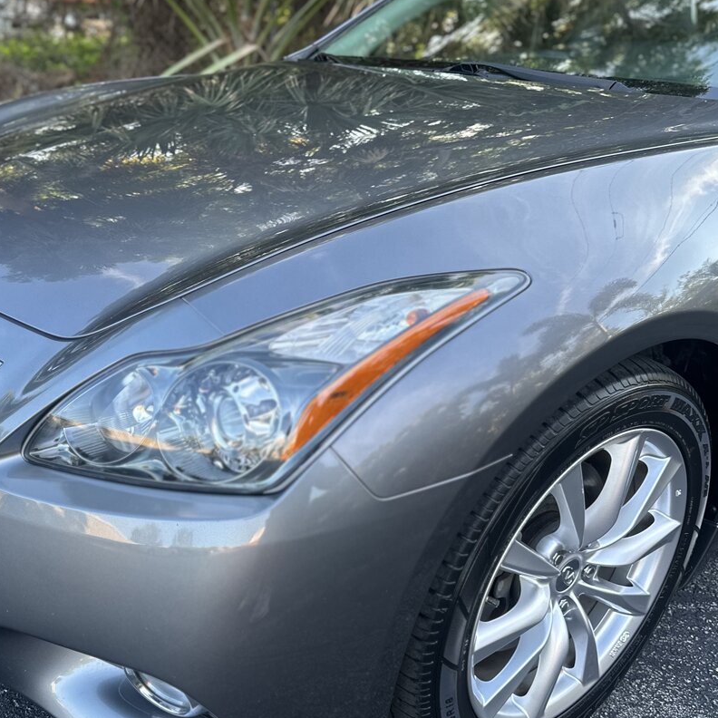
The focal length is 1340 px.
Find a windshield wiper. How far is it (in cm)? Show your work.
Position in the image: (473, 71)
Endpoints: (304, 59), (629, 87)
Apparent size = √((629 − 304)² + (87 − 59)²) = 326 px
Actual size ≈ 62.1 cm
Distance = focal length × actual size / apparent size = 1340 × 62.1 / 326 = 255.3 cm
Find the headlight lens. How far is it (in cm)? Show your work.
Position in the image: (256, 389)
Endpoints: (29, 459), (527, 281)
Apparent size = √((527 − 29)² + (459 − 281)²) = 529 px
Actual size ≈ 64.3 cm
Distance = focal length × actual size / apparent size = 1340 × 64.3 / 529 = 162.9 cm
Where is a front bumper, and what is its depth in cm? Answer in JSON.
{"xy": [144, 589], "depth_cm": 159.0}
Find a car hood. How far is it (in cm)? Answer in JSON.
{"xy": [231, 174], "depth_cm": 203.4}
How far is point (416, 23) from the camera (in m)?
2.928
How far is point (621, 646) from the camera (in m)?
2.054
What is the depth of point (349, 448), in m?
1.572
